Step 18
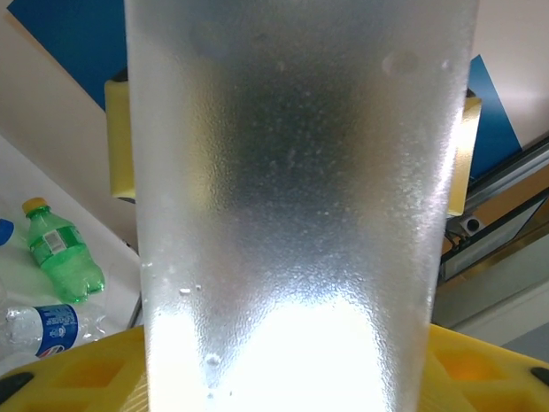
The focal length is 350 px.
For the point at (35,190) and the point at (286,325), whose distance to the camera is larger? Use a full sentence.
In this photo, of the point at (35,190) and the point at (286,325), the more distant one is the point at (35,190).
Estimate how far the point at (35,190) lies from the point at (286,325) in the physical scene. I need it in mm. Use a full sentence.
The distance of the point at (286,325) from the point at (35,190) is about 625 mm.
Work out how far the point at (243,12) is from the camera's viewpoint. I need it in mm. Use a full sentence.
The estimated depth of the point at (243,12) from the camera is 52 mm.
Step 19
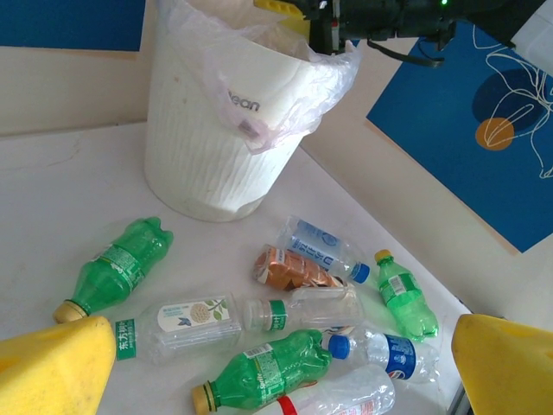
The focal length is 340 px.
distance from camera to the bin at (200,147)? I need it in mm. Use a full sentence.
In camera coordinates, the bin at (200,147) has a depth of 442 mm.
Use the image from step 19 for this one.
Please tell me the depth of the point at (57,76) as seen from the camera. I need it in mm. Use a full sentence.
Relative to the camera, the point at (57,76) sits at a depth of 522 mm.
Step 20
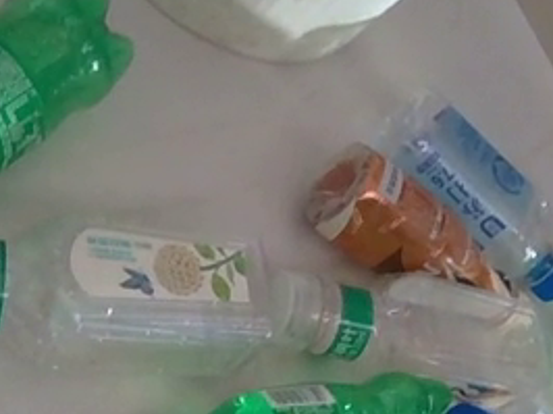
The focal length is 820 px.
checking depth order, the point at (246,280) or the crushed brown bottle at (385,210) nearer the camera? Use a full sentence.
In the comparison between the point at (246,280) and the crushed brown bottle at (385,210), the closer to the camera is the point at (246,280).
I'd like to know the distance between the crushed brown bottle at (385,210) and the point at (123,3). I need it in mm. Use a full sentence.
The actual distance between the crushed brown bottle at (385,210) and the point at (123,3) is close to 192 mm.
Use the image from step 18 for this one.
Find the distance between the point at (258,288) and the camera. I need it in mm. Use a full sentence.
Measured from the camera, the point at (258,288) is 61 mm away.
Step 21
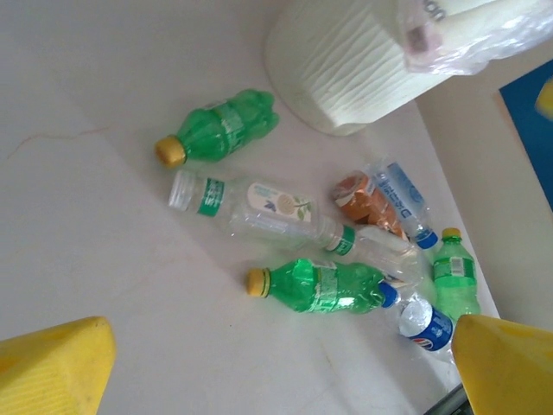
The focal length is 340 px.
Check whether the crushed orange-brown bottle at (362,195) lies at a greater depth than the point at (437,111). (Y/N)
N
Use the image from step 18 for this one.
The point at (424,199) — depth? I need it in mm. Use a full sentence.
The camera sees the point at (424,199) at a depth of 60 mm.
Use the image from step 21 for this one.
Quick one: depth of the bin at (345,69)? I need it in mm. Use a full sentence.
From the lens, the bin at (345,69) is about 419 mm away.
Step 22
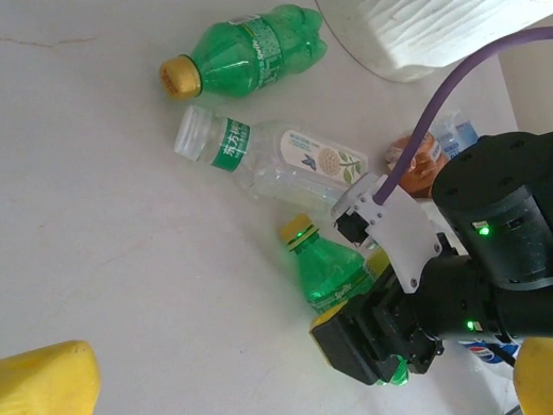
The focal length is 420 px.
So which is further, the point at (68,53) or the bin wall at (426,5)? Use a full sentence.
Of the point at (68,53) and the bin wall at (426,5), the one with the larger depth is the bin wall at (426,5).
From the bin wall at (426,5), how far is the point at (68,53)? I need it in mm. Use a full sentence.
The 3D distance between the bin wall at (426,5) and the point at (68,53) comes to 313 mm.
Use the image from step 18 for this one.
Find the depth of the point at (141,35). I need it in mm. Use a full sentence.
The point at (141,35) lies at roughly 55 mm from the camera.
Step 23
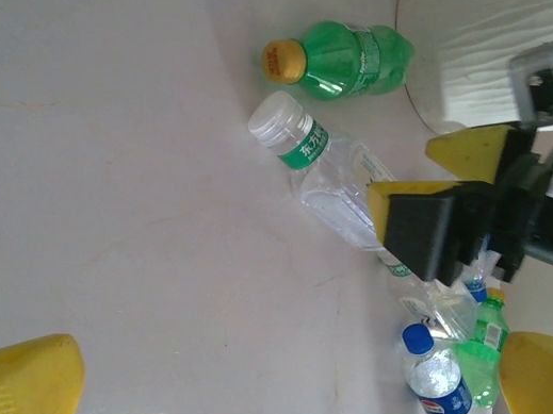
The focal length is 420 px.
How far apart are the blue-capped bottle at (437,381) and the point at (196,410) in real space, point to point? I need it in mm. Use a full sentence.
The vector from the blue-capped bottle at (437,381) to the point at (196,410) has a length of 290 mm.
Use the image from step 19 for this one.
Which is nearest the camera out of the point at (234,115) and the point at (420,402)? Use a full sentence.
Weighing the point at (234,115) against the point at (420,402) for camera distance, the nearer is the point at (234,115).
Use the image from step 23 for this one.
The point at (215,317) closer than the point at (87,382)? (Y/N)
N
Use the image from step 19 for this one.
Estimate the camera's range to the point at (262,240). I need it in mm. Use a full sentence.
The point at (262,240) has a depth from the camera of 572 mm.
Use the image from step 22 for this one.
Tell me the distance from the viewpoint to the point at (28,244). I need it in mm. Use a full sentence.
Measured from the camera, the point at (28,244) is 272 mm away.
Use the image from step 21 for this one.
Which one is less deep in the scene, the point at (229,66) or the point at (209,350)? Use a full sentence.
When the point at (229,66) and the point at (209,350) are compared by distance to the camera, the closer is the point at (209,350).
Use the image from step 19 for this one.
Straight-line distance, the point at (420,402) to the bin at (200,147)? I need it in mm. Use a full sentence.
The distance of the point at (420,402) from the bin at (200,147) is about 470 mm.
